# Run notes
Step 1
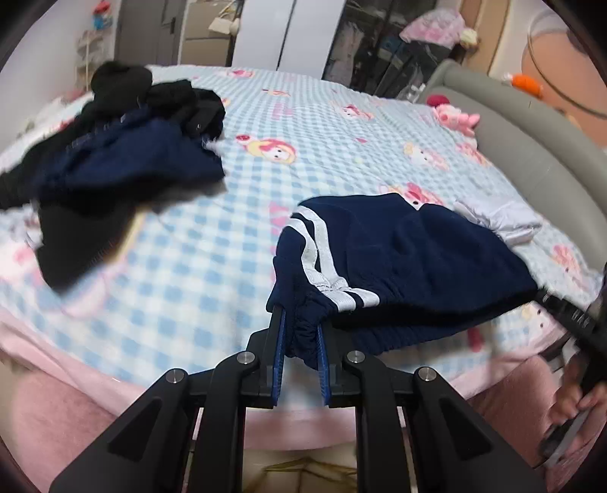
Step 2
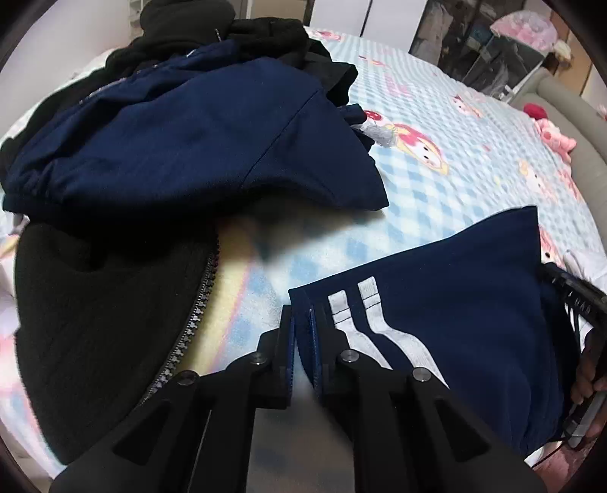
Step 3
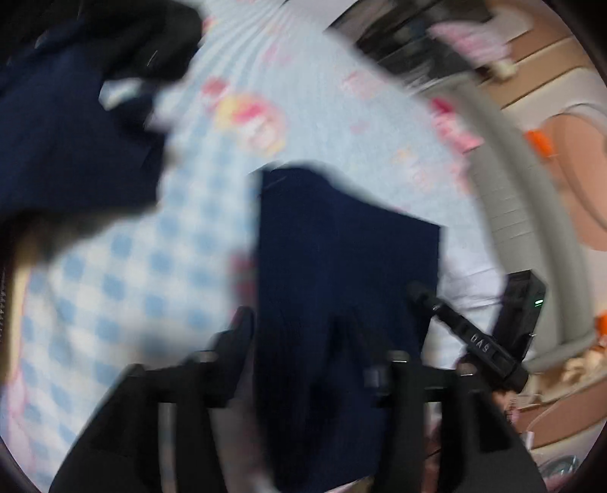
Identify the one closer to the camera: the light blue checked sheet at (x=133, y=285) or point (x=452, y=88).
the light blue checked sheet at (x=133, y=285)
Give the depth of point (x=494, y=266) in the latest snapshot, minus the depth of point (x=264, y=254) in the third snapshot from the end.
171 mm
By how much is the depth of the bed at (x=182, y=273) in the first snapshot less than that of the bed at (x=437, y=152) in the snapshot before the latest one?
68 mm
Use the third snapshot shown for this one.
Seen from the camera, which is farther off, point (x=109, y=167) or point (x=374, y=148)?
point (x=374, y=148)
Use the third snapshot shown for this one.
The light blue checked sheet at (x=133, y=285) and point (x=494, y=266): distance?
630 mm
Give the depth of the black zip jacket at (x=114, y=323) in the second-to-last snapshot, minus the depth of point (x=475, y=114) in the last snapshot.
-727 mm
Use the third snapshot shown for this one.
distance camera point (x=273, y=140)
244 mm
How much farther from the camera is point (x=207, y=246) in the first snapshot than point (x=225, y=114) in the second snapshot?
128 mm
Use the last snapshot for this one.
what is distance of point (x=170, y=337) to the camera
120 mm
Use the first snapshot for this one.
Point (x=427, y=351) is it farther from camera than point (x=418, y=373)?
yes
